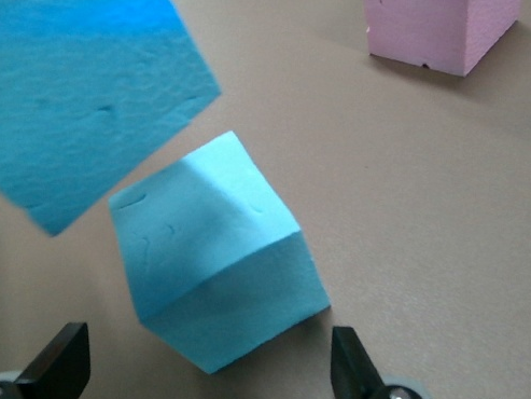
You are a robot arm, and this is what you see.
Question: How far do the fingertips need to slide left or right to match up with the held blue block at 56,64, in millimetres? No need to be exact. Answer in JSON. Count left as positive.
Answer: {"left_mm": 39}

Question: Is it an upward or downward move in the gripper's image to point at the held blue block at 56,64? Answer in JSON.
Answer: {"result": "up"}

